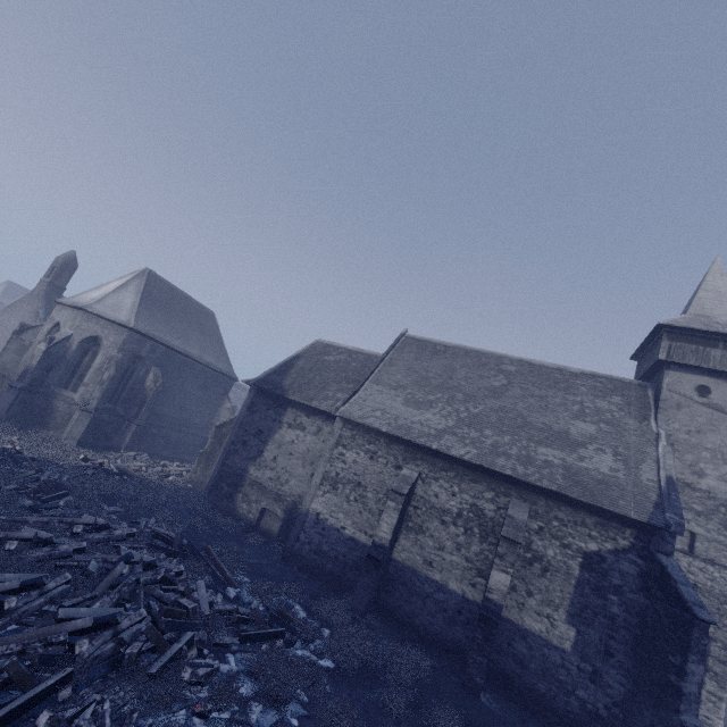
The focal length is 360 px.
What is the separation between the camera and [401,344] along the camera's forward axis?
71.3 feet

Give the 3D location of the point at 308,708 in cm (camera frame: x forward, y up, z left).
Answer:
(803, -762, 122)

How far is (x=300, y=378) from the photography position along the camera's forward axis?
2109 centimetres

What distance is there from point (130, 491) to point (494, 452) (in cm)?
1665

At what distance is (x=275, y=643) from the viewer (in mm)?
9734

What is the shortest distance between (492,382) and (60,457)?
21568mm

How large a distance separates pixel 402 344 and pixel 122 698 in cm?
1809

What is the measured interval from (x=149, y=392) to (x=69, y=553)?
1610 centimetres

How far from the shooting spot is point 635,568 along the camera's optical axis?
11922 mm

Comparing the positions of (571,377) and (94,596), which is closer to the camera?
(94,596)

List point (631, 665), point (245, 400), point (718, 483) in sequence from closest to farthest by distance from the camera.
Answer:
1. point (631, 665)
2. point (718, 483)
3. point (245, 400)

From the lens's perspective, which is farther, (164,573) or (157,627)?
(164,573)

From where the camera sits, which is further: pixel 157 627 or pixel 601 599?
pixel 601 599

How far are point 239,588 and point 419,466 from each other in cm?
807

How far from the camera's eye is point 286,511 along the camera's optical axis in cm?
1791

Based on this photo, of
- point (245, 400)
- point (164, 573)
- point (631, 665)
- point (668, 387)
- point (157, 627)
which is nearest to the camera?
point (157, 627)

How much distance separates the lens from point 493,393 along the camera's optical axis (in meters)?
17.7

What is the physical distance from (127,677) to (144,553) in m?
4.97

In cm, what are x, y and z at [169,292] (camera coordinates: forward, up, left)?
(2725, 532, 1452)

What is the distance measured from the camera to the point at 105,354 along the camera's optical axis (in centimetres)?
2211

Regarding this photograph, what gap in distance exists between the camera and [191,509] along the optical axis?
60.2 ft

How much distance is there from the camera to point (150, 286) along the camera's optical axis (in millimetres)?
25594

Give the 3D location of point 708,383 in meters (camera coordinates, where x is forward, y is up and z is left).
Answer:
(14.92, -0.82, -14.15)
